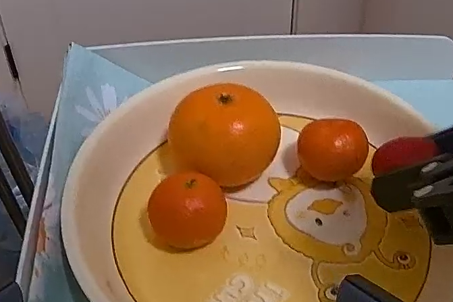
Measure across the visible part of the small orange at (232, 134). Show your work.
Actual size ≈ 5.6 cm
Endpoints: (177, 105), (274, 157)
Size in pixels = √((274 - 177)² + (157 - 105)²) = 110 px
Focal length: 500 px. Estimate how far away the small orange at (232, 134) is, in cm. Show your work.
Distance from the camera = focal length · actual size / size in pixels = 500 · 5.6 / 110 = 25.5 cm
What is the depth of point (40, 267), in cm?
20.3
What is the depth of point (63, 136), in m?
0.25
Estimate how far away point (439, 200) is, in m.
0.14
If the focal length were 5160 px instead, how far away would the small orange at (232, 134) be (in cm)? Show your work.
Distance from the camera = focal length · actual size / size in pixels = 5160 · 5.6 / 110 = 262.7 cm
